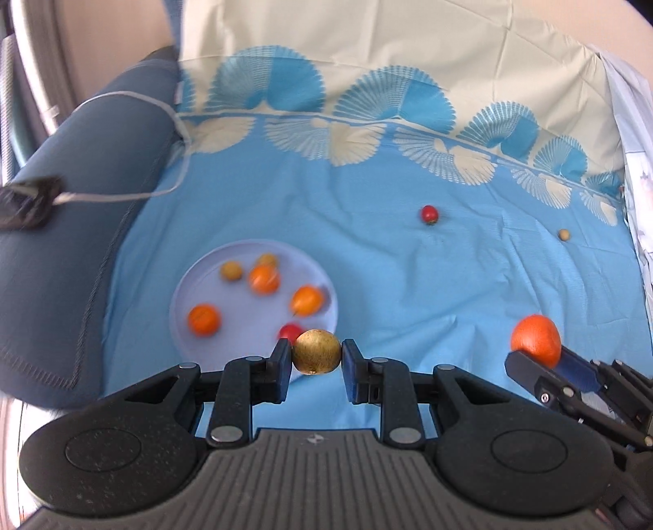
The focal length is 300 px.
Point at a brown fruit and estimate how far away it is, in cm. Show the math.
Position in the image: (316, 352)
Edges: (316, 329), (316, 374)
Size in pixels = 374 − 329 = 45 px
Physical size ≈ 2.1 cm
Depth = focal length × physical size ÷ size in pixels = 300 × 2.1 ÷ 45 = 14.0 cm
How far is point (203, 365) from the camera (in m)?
0.30
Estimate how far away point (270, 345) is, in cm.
33.3
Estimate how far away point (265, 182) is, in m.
0.48
